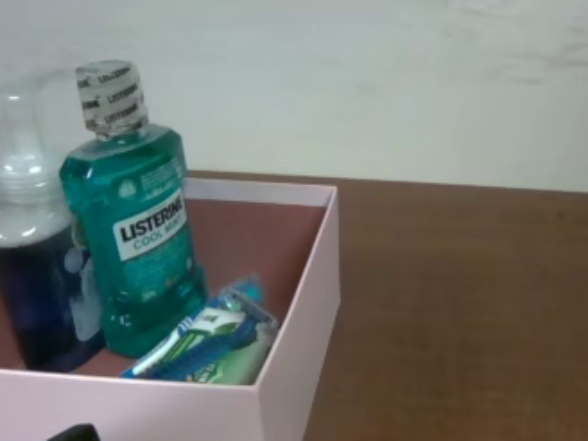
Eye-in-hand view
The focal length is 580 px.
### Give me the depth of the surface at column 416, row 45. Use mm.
About 559 mm

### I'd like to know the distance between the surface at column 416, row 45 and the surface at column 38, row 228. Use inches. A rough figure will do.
About 15 in

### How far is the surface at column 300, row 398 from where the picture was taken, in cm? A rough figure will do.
About 30 cm

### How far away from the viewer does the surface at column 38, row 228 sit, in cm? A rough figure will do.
About 34 cm

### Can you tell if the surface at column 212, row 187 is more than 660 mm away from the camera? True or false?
False

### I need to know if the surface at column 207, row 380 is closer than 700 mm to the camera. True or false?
True

